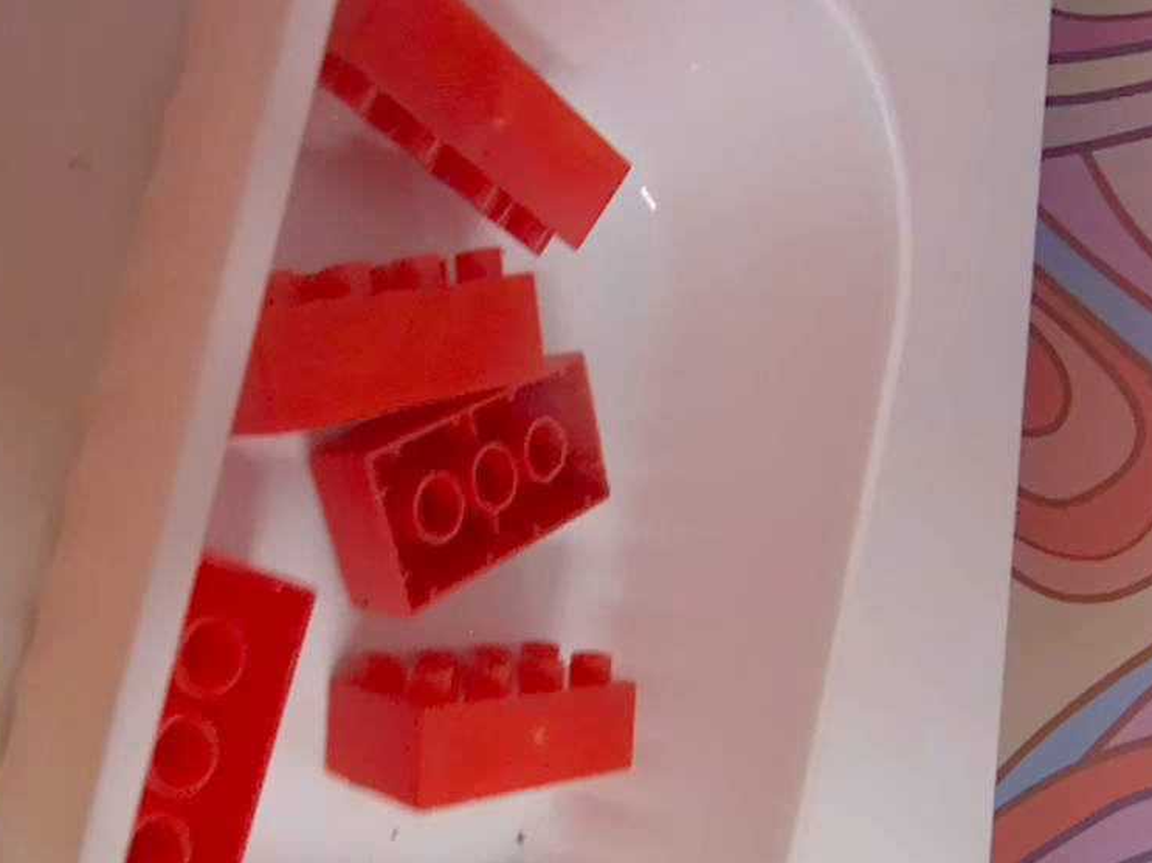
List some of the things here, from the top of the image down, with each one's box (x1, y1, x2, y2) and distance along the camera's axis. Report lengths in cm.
red toy brick: [233, 249, 544, 435]; 17.7 cm
red toy brick: [312, 353, 609, 617]; 21.0 cm
red toy brick: [326, 643, 637, 809]; 19.8 cm

